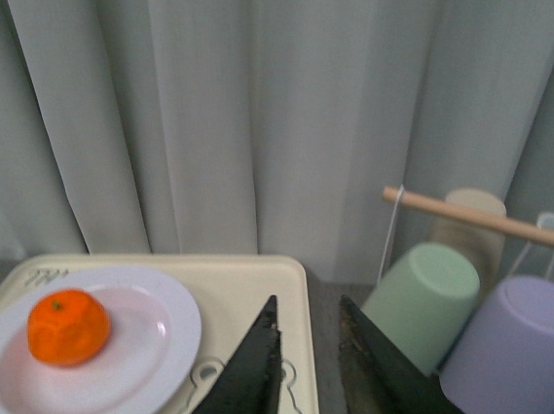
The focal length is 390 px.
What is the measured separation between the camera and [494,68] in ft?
1.219

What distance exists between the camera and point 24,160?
43.7 centimetres

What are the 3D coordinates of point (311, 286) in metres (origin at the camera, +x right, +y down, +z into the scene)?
(0.043, 0.102, 0.497)

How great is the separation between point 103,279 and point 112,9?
0.295 meters

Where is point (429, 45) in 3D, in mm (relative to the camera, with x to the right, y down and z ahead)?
(149, -159, 385)

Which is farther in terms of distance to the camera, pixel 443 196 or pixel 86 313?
pixel 443 196

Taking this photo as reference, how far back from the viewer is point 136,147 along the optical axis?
1.464 ft

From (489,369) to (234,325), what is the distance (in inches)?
10.11

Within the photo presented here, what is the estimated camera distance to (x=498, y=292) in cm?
26.0

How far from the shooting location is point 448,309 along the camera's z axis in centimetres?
26.9

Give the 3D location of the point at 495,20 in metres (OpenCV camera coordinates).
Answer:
(0.196, -0.168, 0.356)

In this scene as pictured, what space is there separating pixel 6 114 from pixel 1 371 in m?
0.261

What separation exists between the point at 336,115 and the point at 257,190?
0.138m

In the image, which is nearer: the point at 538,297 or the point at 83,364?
the point at 538,297

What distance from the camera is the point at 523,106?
0.371 metres

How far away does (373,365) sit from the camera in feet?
0.241

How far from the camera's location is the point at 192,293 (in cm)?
47.4

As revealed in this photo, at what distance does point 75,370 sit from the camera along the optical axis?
373 millimetres

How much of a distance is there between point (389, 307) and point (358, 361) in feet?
0.755

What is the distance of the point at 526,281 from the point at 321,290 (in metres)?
0.260

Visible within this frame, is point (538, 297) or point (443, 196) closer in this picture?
point (538, 297)

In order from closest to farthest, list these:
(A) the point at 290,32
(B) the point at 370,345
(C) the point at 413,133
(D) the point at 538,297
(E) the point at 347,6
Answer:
(B) the point at 370,345 < (D) the point at 538,297 < (E) the point at 347,6 < (A) the point at 290,32 < (C) the point at 413,133

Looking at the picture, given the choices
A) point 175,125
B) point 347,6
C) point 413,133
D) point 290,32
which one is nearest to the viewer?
point 347,6
